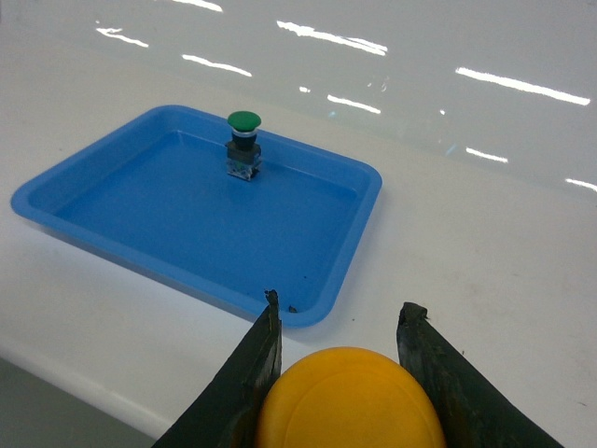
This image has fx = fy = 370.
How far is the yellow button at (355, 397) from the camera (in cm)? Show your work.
Actual span ≈ 3.2 cm
Edge pixels: (267, 397), (428, 397)
Span in the image = 428 − 267 = 161 px
Depth = focal length × actual span / span in the image = 370 × 3.2 / 161 = 7.4 cm
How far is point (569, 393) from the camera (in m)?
0.32
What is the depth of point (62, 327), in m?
0.30
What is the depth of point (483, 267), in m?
0.41
